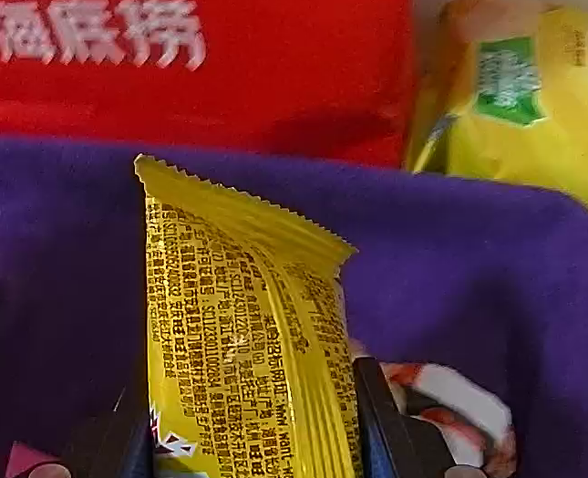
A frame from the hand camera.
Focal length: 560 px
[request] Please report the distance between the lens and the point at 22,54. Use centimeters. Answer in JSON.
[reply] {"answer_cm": 20}
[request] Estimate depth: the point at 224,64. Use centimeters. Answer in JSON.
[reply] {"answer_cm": 18}
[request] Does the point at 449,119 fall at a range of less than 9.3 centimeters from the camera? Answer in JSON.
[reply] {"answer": false}
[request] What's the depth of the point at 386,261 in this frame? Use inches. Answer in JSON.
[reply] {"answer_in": 8}
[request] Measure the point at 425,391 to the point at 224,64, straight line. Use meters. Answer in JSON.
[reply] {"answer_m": 0.12}
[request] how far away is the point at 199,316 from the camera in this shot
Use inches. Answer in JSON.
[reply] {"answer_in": 4}
